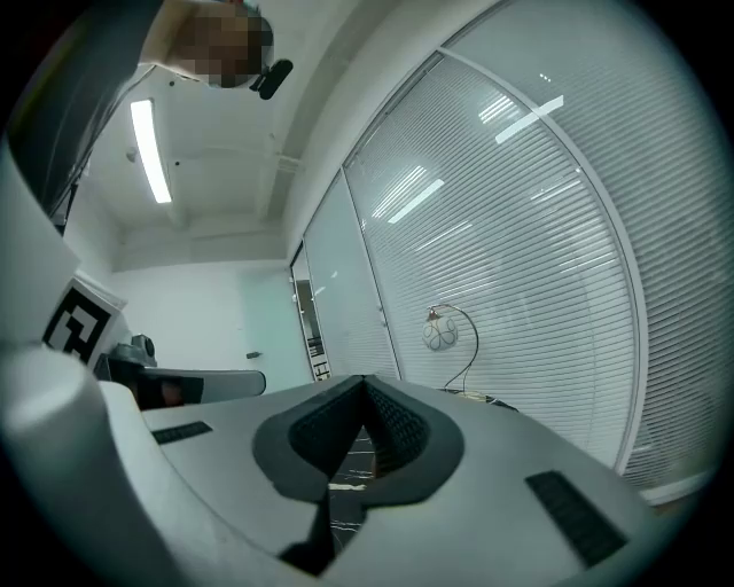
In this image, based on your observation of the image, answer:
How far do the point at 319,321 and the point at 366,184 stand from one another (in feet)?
4.927

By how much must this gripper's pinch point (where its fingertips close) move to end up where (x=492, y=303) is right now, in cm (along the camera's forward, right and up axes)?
(45.9, 48.0, 0.5)

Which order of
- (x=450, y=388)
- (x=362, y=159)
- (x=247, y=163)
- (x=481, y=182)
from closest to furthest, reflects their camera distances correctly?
1. (x=481, y=182)
2. (x=450, y=388)
3. (x=362, y=159)
4. (x=247, y=163)

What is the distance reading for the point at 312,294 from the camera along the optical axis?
203.8 cm

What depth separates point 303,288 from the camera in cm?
296.8

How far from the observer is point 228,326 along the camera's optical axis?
216.7cm

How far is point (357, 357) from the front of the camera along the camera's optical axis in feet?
4.411

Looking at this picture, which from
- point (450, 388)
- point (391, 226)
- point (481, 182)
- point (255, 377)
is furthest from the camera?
point (391, 226)

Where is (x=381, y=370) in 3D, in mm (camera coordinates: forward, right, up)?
(1110, 96, -549)

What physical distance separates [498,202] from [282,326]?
291.6cm

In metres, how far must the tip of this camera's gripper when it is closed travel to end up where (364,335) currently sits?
1.164

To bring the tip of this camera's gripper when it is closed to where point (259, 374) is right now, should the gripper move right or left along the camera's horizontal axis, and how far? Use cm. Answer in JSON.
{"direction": "left", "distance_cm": 8.7}

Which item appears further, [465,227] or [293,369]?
[293,369]

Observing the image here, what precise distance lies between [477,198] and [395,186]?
480 millimetres

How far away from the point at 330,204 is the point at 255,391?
1.659 metres

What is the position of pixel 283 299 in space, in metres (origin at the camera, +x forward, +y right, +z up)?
(2.726, -1.400, -0.156)

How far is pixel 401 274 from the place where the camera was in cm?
91.4

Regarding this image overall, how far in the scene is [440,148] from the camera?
63.0cm

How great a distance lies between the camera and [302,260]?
2701mm

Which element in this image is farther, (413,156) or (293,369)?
(293,369)

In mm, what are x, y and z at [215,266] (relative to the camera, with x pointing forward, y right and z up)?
(2301, -2527, 399)

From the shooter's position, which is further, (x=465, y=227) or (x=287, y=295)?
(x=287, y=295)

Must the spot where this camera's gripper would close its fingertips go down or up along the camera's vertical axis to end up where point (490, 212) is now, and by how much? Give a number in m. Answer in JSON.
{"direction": "up", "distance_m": 0.344}

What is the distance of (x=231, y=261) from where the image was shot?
246.2cm

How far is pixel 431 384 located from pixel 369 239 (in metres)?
0.937

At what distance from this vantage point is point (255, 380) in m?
0.121

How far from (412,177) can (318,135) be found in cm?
169.6
